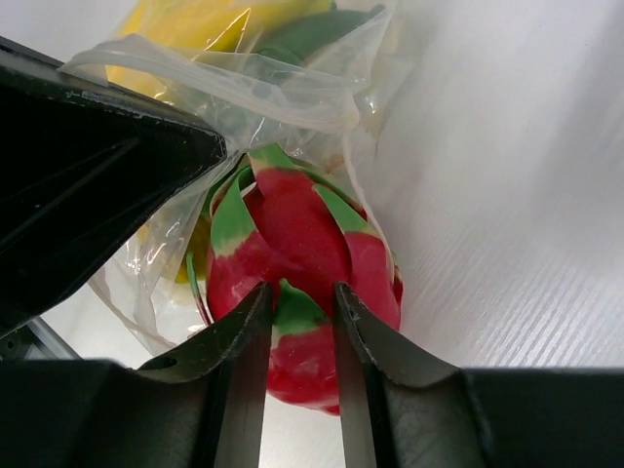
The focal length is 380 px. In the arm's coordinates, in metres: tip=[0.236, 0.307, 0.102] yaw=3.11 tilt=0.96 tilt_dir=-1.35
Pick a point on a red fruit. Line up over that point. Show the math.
Red fruit: at (292, 224)
Spot straight below the gripper: (302, 289)
Error right in the picture ≈ -0.006 m
Error up in the picture ≈ 0.025 m
Picture right, in the arm's axes = (cos(yaw), sin(yaw)) = (cos(3.11), sin(3.11)) = (-1.000, 0.032)
Picture up, in the arm's axes = (-sin(yaw), cos(yaw)) = (-0.032, -1.000)
Move = error right × picture right + error up × picture up = -0.006 × (-1.000, 0.032) + 0.025 × (-0.032, -1.000) = (0.005, -0.025) m
Goal = tip + move = (0.236, 0.307) + (0.005, -0.025) = (0.241, 0.282) m
Length of the move = √(0.005² + (-0.025)²) = 0.025 m
Lined up before the move (within 0.02 m)? 0.025 ≥ 0.02, so no
